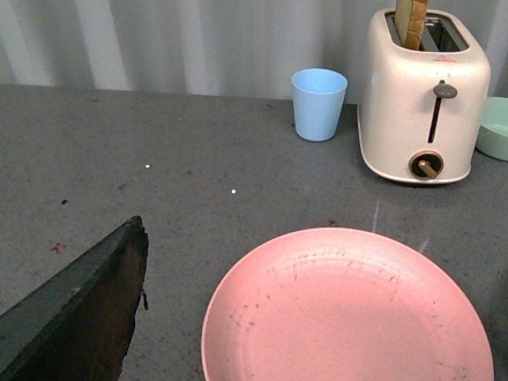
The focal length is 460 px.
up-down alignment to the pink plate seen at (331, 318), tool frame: 0.271 m down
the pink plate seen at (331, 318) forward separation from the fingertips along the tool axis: 0.194 m
